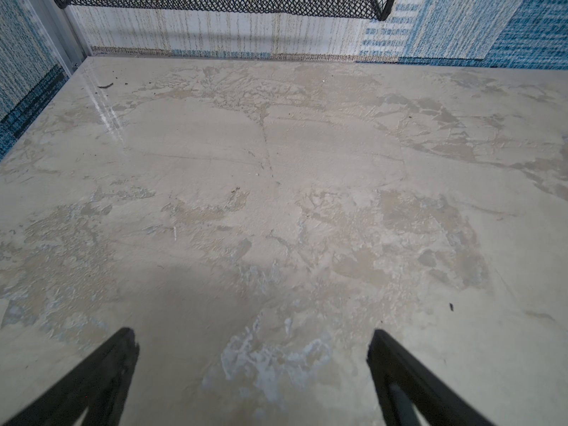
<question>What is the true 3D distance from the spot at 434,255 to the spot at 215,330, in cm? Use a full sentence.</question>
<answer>The direct distance between the spot at 434,255 and the spot at 215,330 works out to 16.3 cm.</answer>
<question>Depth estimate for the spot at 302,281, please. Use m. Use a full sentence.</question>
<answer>The spot at 302,281 lies at roughly 0.166 m from the camera.</answer>
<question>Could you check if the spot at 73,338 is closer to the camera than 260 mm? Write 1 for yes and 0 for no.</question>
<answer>1</answer>
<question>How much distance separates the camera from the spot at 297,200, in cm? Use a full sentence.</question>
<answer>The spot at 297,200 has a depth from the camera of 20.1 cm.</answer>
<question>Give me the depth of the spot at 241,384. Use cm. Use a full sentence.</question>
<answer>Relative to the camera, the spot at 241,384 sits at a depth of 13.1 cm.</answer>
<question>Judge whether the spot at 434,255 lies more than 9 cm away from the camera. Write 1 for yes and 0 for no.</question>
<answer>1</answer>
